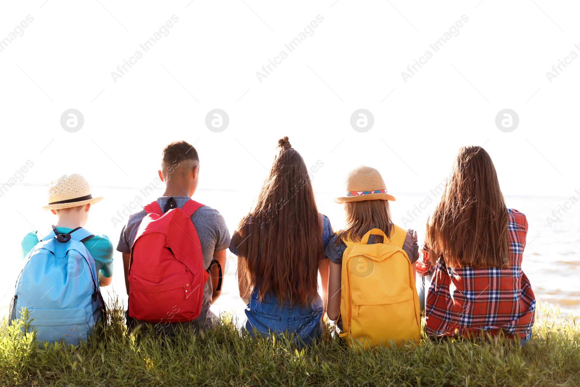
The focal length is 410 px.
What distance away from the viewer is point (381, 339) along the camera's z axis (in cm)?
257

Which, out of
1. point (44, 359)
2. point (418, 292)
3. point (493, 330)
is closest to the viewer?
point (44, 359)

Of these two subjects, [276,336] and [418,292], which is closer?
[276,336]

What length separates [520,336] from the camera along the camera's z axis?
2.76 m

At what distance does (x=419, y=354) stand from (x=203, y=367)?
1231mm

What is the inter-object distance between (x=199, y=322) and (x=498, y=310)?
6.64 feet

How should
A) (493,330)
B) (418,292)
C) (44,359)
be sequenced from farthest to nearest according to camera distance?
1. (418,292)
2. (493,330)
3. (44,359)

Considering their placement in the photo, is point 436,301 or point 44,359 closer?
point 44,359

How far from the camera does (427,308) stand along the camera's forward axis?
292 centimetres

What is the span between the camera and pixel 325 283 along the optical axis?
305 cm

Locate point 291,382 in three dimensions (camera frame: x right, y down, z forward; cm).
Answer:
(1, 101, 221)

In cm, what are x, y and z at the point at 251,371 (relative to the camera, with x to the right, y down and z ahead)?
(-21, 99, 228)

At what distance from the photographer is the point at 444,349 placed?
248 centimetres

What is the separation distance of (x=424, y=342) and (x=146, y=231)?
190 centimetres

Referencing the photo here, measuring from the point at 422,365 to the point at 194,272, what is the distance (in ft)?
4.71

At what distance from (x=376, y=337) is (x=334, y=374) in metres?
0.45

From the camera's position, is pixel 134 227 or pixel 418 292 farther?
pixel 418 292

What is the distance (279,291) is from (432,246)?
1106 mm

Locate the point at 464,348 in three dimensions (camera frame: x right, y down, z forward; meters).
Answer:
(1.00, 0.89, 2.36)

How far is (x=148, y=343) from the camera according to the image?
2613 mm

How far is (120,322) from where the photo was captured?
2.85 m

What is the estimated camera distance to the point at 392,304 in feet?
8.43

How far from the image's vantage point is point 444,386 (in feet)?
7.12
